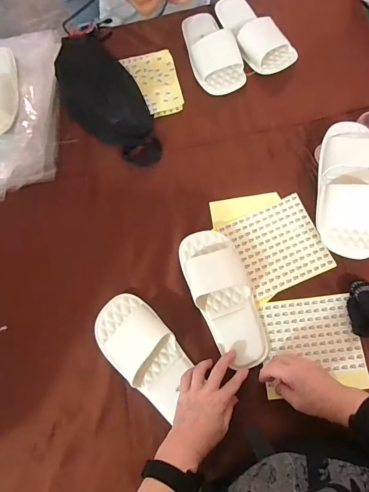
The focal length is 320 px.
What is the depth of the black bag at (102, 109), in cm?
66.5
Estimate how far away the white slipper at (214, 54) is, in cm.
71.2
